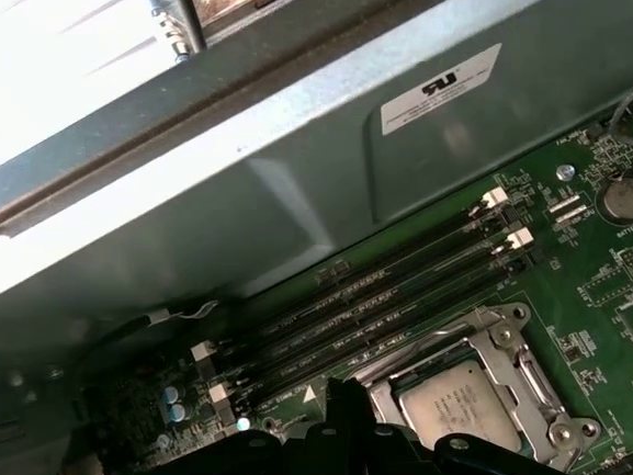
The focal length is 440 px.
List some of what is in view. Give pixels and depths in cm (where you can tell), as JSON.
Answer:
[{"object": "cpu", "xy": [459, 404], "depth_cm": 18.5}, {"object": "case wall", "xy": [250, 190]}]

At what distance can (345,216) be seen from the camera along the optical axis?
6.50 inches

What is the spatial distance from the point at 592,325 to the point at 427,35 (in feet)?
0.59

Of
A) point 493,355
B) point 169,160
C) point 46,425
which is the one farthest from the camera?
point 493,355

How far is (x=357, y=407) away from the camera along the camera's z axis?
0.13 m

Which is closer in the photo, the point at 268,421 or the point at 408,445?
the point at 408,445

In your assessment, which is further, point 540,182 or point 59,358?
point 540,182

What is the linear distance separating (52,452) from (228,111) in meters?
0.16

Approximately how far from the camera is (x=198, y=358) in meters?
0.20

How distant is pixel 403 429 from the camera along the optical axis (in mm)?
114

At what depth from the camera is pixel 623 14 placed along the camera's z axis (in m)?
0.12

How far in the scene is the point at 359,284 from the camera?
20.9cm

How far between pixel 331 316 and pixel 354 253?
0.106 feet

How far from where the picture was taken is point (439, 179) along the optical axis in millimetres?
187

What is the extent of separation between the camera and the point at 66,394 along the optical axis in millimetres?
176

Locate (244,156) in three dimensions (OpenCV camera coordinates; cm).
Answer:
(-1.1, -1.2, 6.6)

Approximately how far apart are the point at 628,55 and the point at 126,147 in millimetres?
169

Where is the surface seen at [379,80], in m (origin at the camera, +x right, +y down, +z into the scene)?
(0.009, -0.023, 0.065)
